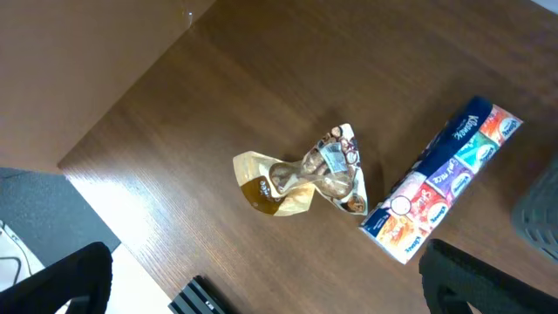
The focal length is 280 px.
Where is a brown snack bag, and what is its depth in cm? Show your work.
Position in the image: (277, 183)
Edge pixels: (245, 196), (360, 168)
Size in pixels = √((360 - 245)² + (196 - 168)²) = 118 px
Real size ≈ 18.3 cm
Depth = focal length · real size / size in pixels = 280 · 18.3 / 118 = 43.4 cm
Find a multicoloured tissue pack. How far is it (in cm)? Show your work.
Position in the image: (405, 217)
Edge pixels: (381, 246), (497, 106)
Size in pixels = √((497 - 381)² + (246 - 106)²) = 182 px
Real size ≈ 26.5 cm
Depth = focal length · real size / size in pixels = 280 · 26.5 / 182 = 40.8 cm
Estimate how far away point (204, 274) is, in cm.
47.4
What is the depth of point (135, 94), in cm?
56.6
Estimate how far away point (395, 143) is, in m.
0.479
